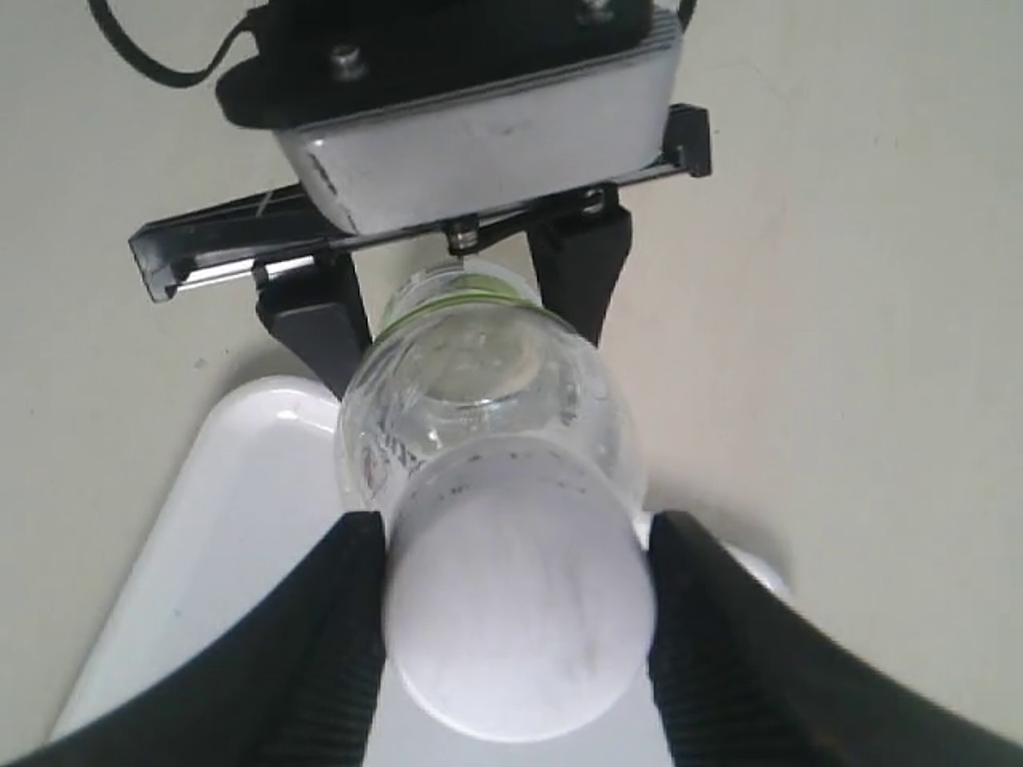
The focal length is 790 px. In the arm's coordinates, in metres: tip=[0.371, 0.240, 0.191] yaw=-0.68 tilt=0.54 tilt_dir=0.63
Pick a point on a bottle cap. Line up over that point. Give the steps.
Bottle cap: at (521, 585)
Going straight down, the gripper lands at: (422, 515)
Offset right in the picture ≈ -0.005 m, after correcting for the viewing angle (in raw pixels, the point is right of the landing spot)
Offset up in the picture ≈ 0.001 m
Picture right, in the arm's axes = (cos(yaw), sin(yaw)) = (cos(-0.68), sin(-0.68)) = (0.778, -0.629)
Picture up, in the arm's axes = (-sin(yaw), cos(yaw)) = (0.629, 0.778)
Move = offset right * picture right + offset up * picture up = -0.005 * (0.778, -0.629) + 0.001 * (0.629, 0.778) = (-0.003, 0.004) m
Target = tip + move = (0.371, 0.240) + (-0.003, 0.004) = (0.368, 0.244) m
Distance to move = sqrt((-0.003)^2 + 0.004^2) = 0.005 m
Already lined up (within 0.02 m)? 0.005 < 0.02, so yes
